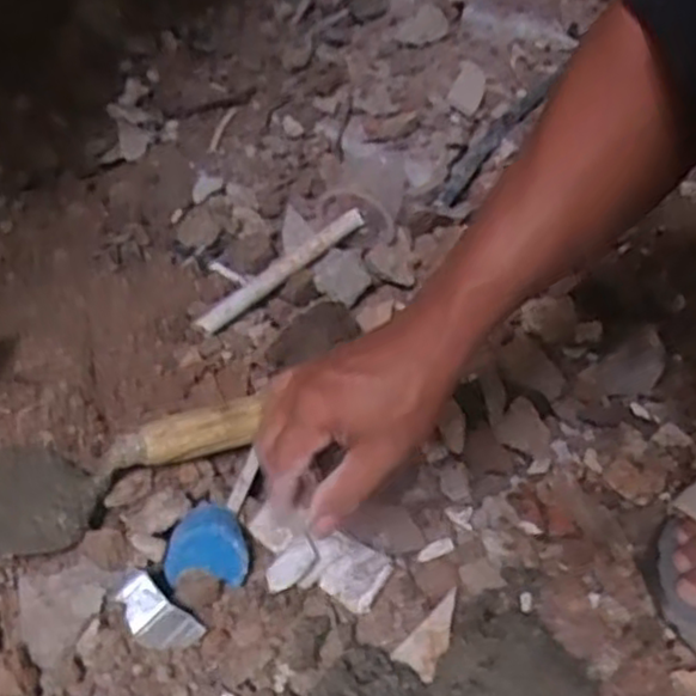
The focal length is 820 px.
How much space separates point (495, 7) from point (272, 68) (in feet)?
0.942

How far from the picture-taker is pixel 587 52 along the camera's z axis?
0.419 meters

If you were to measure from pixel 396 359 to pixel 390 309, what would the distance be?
0.895 feet

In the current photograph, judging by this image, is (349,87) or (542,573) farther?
(349,87)

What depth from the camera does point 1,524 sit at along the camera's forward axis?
0.498 meters

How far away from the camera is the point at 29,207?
2.398 ft

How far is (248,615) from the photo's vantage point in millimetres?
505

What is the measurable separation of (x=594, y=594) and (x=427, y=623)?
10.8 cm

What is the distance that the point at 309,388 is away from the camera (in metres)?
0.419

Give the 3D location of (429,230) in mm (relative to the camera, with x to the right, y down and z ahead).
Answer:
(74, -107, 758)

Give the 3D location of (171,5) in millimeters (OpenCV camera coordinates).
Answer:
(-199, -384, 926)

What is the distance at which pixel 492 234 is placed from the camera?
41.7 cm

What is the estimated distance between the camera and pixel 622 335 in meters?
0.674

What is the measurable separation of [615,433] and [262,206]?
1.222 ft

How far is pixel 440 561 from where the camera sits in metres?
0.522

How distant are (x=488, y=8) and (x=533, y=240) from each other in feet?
2.174

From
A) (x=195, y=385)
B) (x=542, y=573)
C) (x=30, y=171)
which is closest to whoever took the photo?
(x=542, y=573)

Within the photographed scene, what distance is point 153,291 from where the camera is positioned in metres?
0.680

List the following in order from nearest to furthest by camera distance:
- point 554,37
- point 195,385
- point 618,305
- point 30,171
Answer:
1. point 195,385
2. point 618,305
3. point 30,171
4. point 554,37

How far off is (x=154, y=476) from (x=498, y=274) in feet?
0.927

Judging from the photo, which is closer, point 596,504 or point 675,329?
point 596,504

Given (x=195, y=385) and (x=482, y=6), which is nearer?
(x=195, y=385)

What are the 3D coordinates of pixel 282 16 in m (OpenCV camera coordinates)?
(-0.075, -0.373, 0.937)
